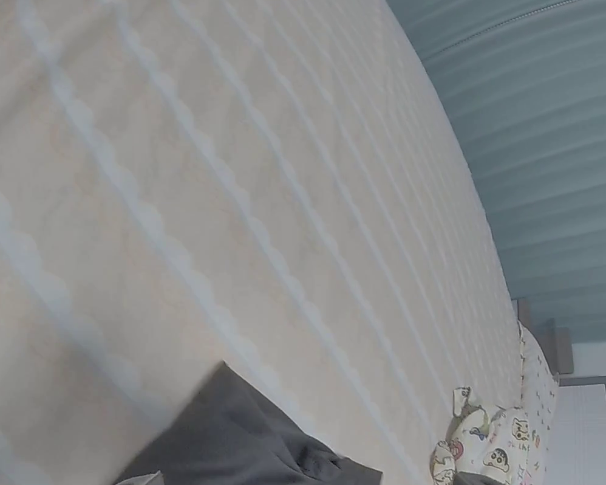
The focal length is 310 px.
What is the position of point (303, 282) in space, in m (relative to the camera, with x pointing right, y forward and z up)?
(0.000, 0.276, -0.035)

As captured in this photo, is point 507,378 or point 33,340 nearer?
point 33,340

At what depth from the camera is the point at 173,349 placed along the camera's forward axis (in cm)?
17.4

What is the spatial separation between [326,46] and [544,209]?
1.354 m

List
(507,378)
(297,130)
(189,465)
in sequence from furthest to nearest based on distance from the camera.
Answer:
(507,378) → (297,130) → (189,465)

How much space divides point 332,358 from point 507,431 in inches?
16.56

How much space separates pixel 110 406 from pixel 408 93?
833 millimetres

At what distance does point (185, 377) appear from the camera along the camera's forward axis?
172mm

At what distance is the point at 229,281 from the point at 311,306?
0.086m

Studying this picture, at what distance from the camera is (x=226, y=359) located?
197 millimetres

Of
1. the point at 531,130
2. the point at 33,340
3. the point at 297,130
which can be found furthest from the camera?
the point at 531,130

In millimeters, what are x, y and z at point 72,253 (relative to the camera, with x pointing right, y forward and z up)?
(-123, 149, 1)

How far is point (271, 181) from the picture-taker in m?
0.283

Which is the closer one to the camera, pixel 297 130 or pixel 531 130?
pixel 297 130

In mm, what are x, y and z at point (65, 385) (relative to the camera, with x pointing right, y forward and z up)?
(-121, 124, -64)

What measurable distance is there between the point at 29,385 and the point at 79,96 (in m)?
0.172

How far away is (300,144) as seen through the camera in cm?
33.2

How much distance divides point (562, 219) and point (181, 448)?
1713 millimetres

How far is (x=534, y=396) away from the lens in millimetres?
933

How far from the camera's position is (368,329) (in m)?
0.333

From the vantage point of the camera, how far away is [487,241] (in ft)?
3.511

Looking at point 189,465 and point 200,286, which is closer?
point 189,465

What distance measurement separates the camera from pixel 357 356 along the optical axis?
1.002 feet
